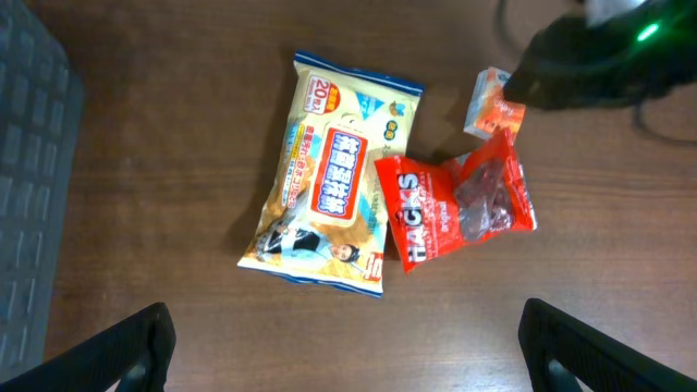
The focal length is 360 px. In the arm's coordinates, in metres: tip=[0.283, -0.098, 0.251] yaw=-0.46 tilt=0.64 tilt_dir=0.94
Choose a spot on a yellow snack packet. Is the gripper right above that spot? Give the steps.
Yellow snack packet: at (318, 243)
Where the gripper would land: (315, 276)
Error right in the image ≈ 0.002 m
Error up in the image ≈ 0.030 m
Image right, in the arm's axes = (cos(yaw), sin(yaw)) = (cos(-0.46), sin(-0.46)) = (0.896, -0.444)
Image up, in the arm's axes = (-sin(yaw), cos(yaw)) = (0.444, 0.896)
Move = error right * image right + error up * image up = 0.002 * (0.896, -0.444) + 0.030 * (0.444, 0.896) = (0.015, 0.026) m
Goal = tip + move = (0.283, -0.098) + (0.015, 0.026) = (0.298, -0.072) m
Length of the move = sqrt(0.015^2 + 0.026^2) = 0.030 m
Lined up (within 0.02 m)? 0.030 >= 0.02, so no
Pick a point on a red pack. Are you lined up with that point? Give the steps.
Red pack: at (459, 201)
Where the gripper would land: (315, 276)
Error right in the image ≈ 0.137 m
Error up in the image ≈ 0.071 m
Image right, in the arm's axes = (cos(yaw), sin(yaw)) = (cos(-0.46), sin(-0.46)) = (0.896, -0.444)
Image up, in the arm's axes = (-sin(yaw), cos(yaw)) = (0.444, 0.896)
Move = error right * image right + error up * image up = 0.137 * (0.896, -0.444) + 0.071 * (0.444, 0.896) = (0.154, 0.003) m
Goal = tip + move = (0.283, -0.098) + (0.154, 0.003) = (0.437, -0.095) m
Length of the move = sqrt(0.154^2 + 0.003^2) = 0.154 m
Lined up (within 0.02 m)? 0.154 >= 0.02, so no
